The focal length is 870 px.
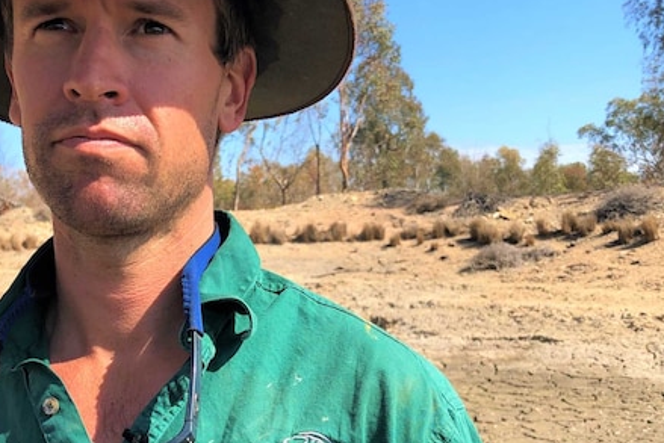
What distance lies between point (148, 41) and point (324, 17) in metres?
0.40

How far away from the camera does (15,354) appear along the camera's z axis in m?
1.40

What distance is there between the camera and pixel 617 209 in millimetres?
16571

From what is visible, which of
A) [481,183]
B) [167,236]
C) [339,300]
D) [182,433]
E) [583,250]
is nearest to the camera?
[182,433]

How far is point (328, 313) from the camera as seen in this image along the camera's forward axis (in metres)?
1.44

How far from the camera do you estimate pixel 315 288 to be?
13.7 metres

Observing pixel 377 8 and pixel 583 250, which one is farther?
pixel 377 8

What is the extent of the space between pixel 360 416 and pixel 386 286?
12463 mm

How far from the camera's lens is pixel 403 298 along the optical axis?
502 inches

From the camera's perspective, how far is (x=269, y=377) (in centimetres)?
133

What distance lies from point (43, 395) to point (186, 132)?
472 mm

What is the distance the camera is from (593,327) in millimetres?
10129

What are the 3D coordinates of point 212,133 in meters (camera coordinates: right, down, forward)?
(-0.20, -0.15, 1.49)

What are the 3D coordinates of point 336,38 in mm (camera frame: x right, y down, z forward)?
(7, -348, 1691)

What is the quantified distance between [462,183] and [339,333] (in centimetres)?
4185

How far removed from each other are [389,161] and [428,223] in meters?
17.5

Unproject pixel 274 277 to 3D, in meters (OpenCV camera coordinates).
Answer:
(-0.10, 0.09, 1.47)

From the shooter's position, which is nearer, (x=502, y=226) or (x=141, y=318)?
(x=141, y=318)

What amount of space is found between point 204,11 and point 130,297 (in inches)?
19.4

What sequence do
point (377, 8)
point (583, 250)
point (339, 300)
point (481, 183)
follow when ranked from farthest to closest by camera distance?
point (481, 183) → point (377, 8) → point (583, 250) → point (339, 300)

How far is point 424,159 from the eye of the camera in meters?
41.6

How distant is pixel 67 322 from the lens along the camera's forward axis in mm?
1494
